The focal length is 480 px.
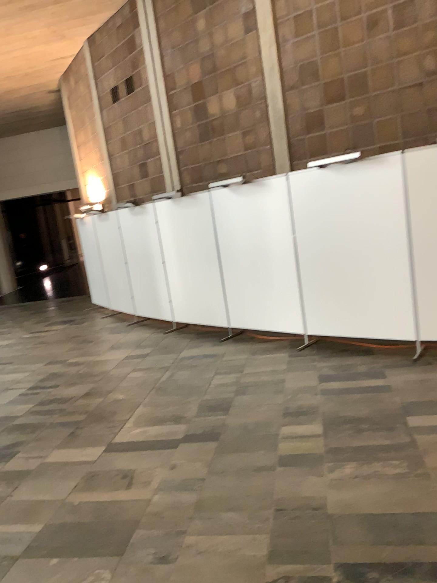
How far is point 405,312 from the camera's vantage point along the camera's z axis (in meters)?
4.76

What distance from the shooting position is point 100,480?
328 cm

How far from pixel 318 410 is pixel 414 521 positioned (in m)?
1.46

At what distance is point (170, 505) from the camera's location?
288 centimetres

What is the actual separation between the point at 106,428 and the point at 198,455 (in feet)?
3.51

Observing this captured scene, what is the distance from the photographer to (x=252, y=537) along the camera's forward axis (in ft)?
8.22

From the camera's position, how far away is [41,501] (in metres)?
3.14

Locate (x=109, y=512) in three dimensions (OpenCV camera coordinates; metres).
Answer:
(-0.65, 1.36, 2.90)

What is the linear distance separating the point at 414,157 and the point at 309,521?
333 cm

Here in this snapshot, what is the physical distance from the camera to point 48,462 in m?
3.67

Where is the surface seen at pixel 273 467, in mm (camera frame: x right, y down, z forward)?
(360, 1175, 3129)

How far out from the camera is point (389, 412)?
364 centimetres

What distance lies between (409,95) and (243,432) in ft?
11.5

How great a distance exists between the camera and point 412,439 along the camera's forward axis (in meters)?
3.21

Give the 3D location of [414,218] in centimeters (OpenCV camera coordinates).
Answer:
(183, -62, 450)

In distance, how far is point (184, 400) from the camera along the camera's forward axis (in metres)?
4.49
